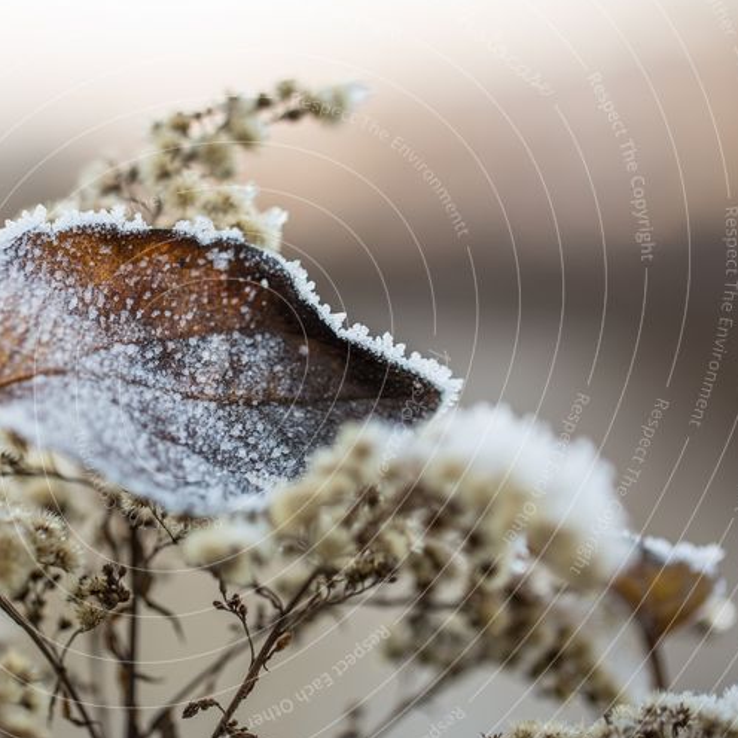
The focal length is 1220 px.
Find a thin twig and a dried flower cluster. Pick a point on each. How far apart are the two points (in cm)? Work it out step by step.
Thin twig: pixel (256, 670), depth ≈ 12.9 cm
Dried flower cluster: pixel (209, 162), depth ≈ 12.6 cm
Gap across the image ≈ 5.3 cm
Depth gap = 12.9 − 12.6 = 0.3 cm
Total distance = √(gap across the image² + depth gap²) = √(5.3² + 0.3²) = 5.3 cm
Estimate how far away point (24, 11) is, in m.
0.127
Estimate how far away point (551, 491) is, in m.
0.129
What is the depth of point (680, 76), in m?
0.129
